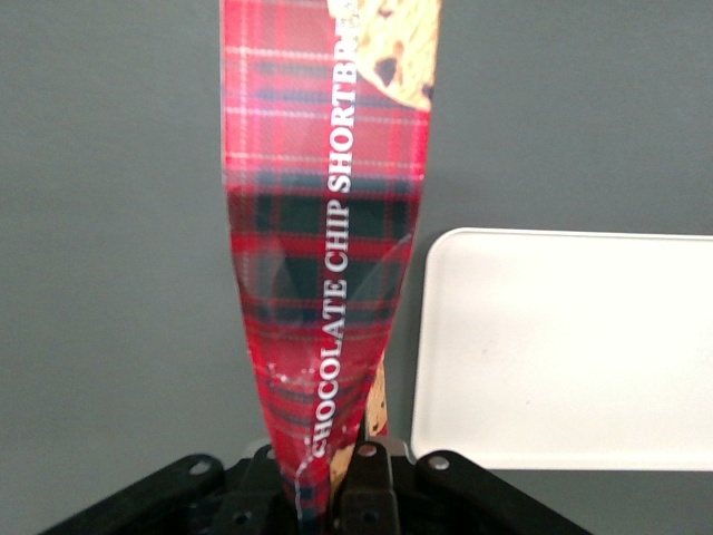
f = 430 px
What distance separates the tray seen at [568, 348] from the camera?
45.5 cm
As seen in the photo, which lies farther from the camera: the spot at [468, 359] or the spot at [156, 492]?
The spot at [468, 359]
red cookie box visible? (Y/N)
Y
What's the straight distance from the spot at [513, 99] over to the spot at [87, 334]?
46.4 cm
